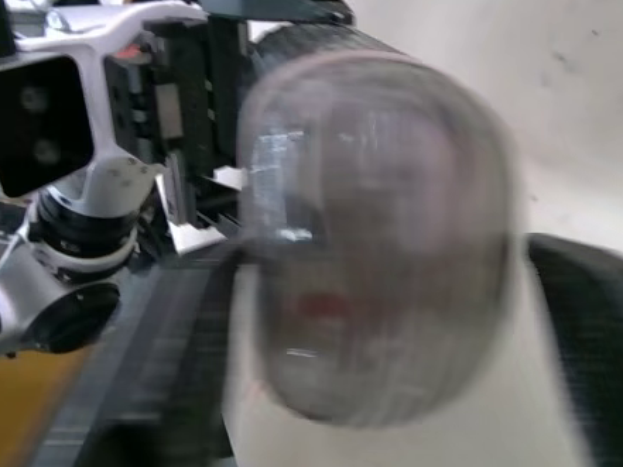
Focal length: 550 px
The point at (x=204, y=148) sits 20 centimeters from the camera.
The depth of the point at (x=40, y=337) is 36 centimeters.
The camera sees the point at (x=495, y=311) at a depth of 10 centimeters.
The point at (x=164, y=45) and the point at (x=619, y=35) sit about 16 centimeters from each other.
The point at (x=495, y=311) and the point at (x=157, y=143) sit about 14 centimeters from each other.
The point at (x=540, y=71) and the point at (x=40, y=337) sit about 33 centimeters from each other.
